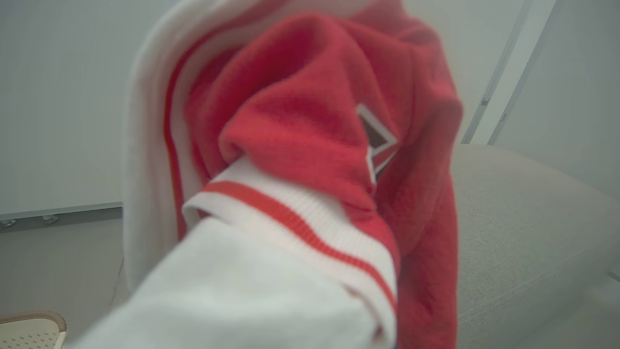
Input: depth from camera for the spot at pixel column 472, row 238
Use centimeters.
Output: 31.5 cm
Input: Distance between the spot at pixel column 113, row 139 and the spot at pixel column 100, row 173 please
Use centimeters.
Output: 12.0 cm
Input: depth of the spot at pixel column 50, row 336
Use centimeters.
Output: 33.6 cm
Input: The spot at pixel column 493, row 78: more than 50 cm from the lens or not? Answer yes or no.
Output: yes
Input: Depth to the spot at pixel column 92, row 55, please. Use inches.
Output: 21.6 in
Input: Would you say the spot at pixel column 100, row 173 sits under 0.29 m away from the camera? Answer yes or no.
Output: no
